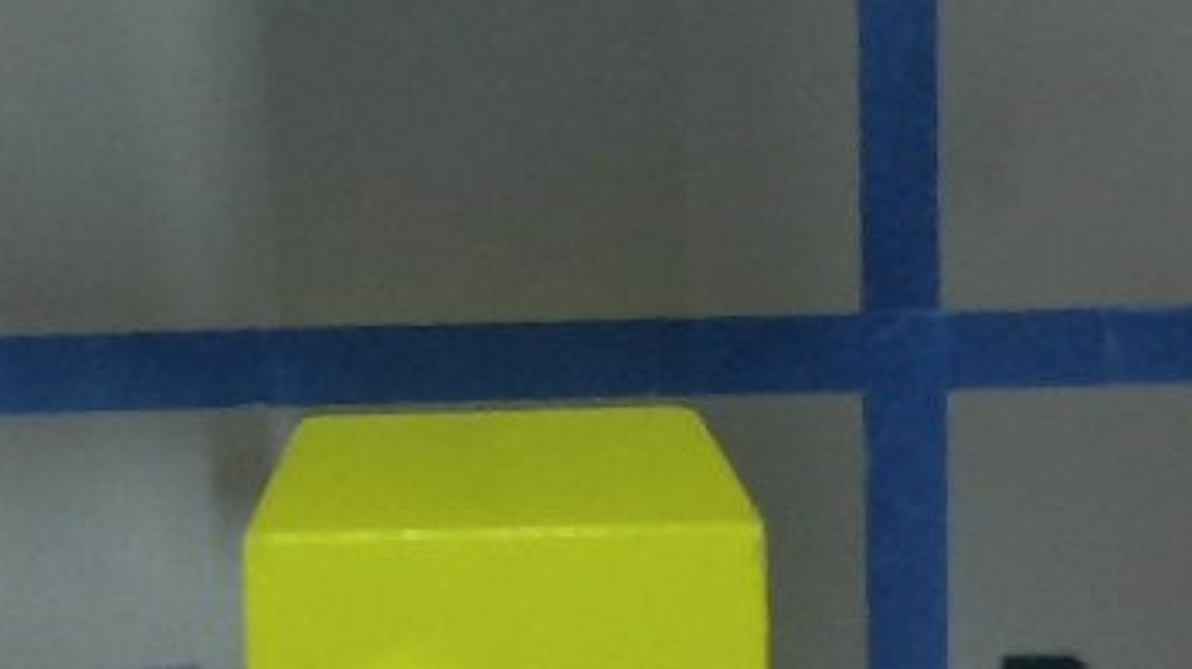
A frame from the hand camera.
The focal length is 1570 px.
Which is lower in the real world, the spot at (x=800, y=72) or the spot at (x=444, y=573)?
The spot at (x=800, y=72).
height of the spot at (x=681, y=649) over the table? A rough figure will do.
Approx. 5 cm.
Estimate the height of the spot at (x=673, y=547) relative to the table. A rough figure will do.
Approx. 5 cm.
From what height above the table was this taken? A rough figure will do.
Approx. 19 cm.
